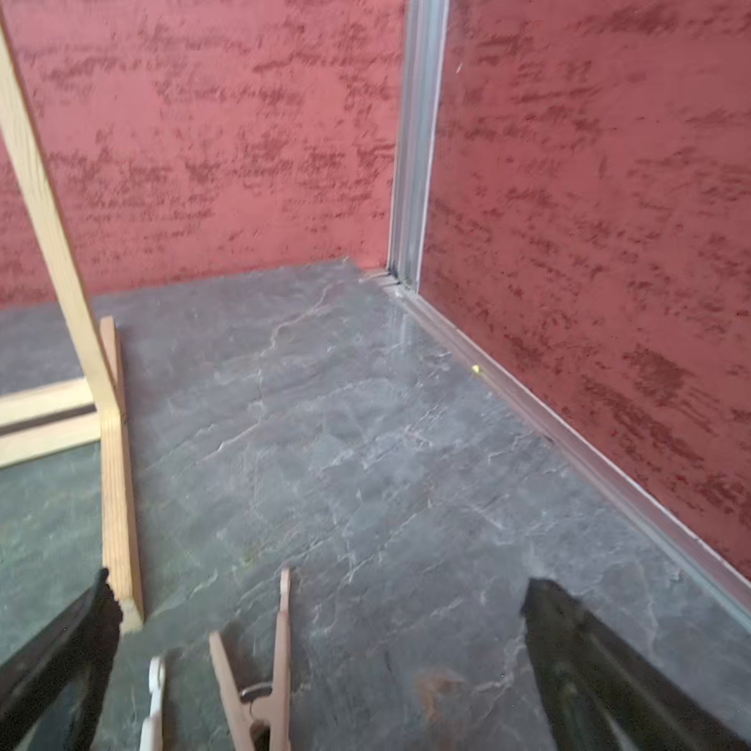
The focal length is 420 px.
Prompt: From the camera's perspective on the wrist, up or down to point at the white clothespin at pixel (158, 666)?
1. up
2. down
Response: 2

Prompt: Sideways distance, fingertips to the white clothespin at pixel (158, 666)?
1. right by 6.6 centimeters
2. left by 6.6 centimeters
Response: 2

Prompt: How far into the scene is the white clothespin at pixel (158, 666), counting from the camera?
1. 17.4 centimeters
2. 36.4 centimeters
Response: 1

